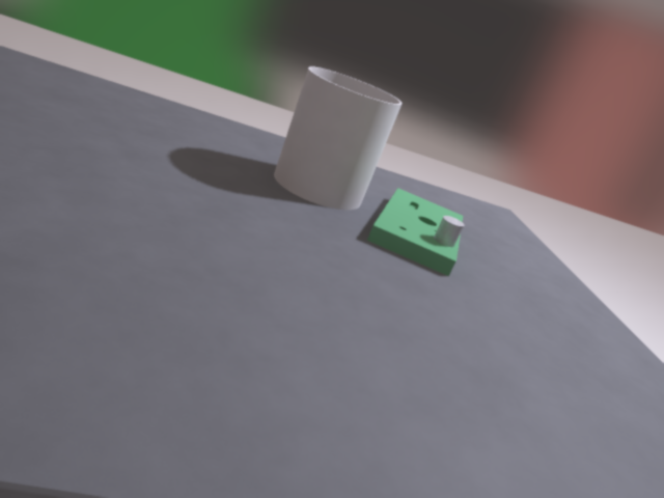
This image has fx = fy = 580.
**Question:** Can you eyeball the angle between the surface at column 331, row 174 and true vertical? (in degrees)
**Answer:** Approximately 0°

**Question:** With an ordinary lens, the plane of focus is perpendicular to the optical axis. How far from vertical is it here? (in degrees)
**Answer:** Approximately 22°

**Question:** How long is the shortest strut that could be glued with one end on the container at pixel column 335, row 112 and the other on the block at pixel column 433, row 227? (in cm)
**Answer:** Approximately 3.4 centimetres

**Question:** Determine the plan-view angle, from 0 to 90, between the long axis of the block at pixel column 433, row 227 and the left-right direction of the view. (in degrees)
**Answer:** Approximately 75°

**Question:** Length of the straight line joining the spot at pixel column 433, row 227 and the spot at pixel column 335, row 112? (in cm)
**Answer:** Approximately 19.8 centimetres

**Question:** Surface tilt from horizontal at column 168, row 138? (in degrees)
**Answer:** Approximately 0°

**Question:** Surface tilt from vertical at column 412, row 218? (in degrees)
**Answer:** Approximately 89°

